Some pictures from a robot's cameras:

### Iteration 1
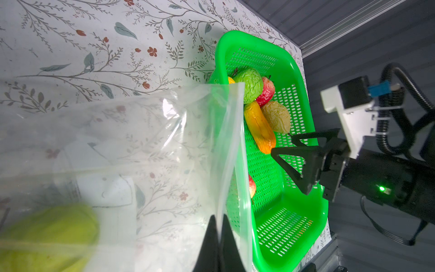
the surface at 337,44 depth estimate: 23.9 in
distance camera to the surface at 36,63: 7.0 in
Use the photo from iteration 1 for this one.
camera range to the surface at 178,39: 11.7 in
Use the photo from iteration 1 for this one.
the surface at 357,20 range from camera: 21.5 in

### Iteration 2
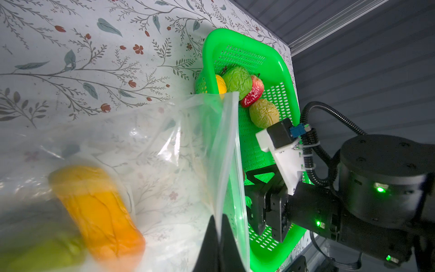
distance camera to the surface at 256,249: 10.2 in
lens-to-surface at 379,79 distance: 19.6 in
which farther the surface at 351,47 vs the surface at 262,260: the surface at 351,47
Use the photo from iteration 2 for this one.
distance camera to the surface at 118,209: 6.1 in
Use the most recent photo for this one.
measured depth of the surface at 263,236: 11.4 in
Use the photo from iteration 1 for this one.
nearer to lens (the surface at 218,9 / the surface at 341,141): the surface at 341,141
